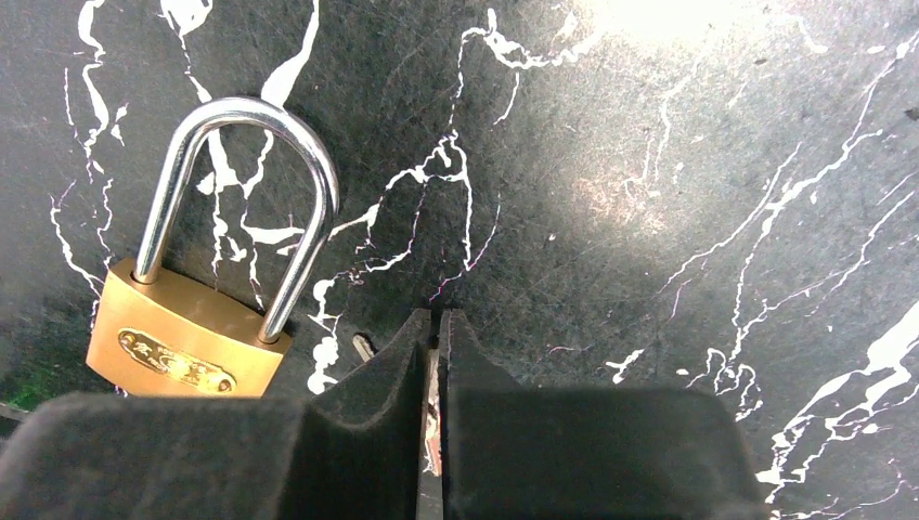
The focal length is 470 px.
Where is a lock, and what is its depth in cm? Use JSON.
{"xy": [180, 343], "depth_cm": 14.5}
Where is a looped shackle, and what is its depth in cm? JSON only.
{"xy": [228, 111], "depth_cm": 11.4}
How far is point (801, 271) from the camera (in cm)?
13.4
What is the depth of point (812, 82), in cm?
10.9
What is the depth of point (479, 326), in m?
0.15
